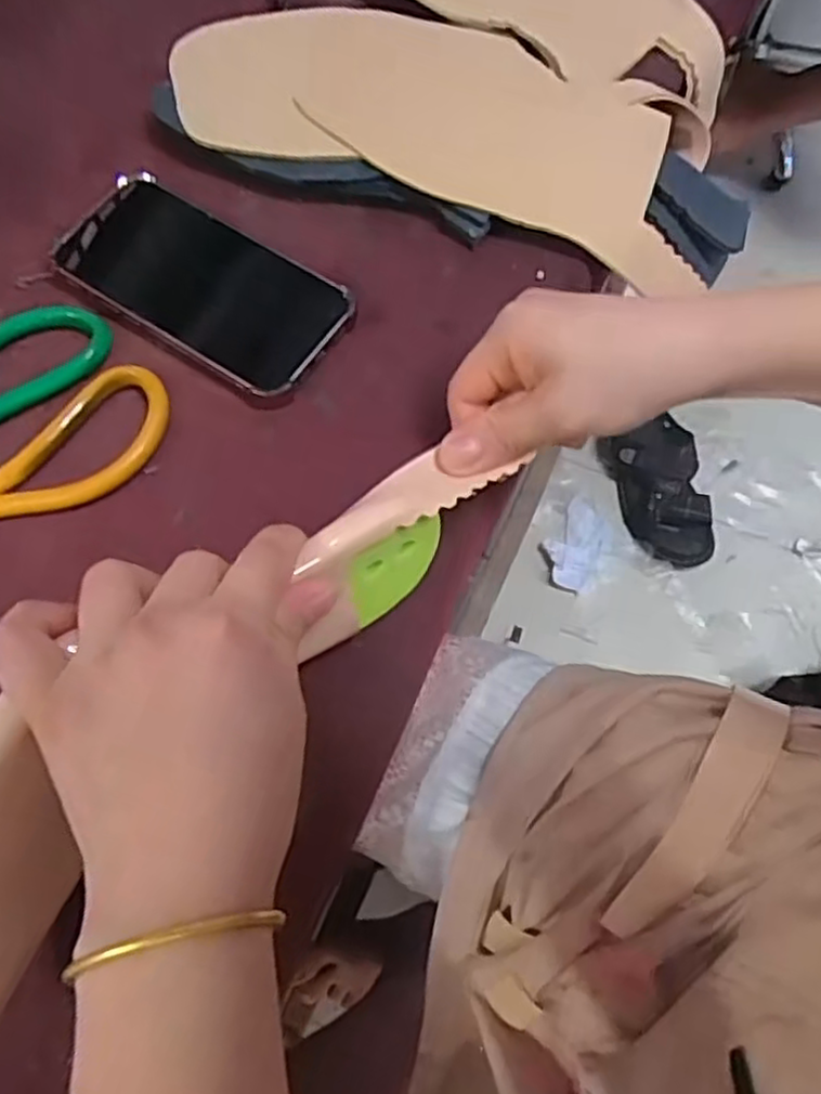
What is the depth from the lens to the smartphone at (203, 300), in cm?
39.1
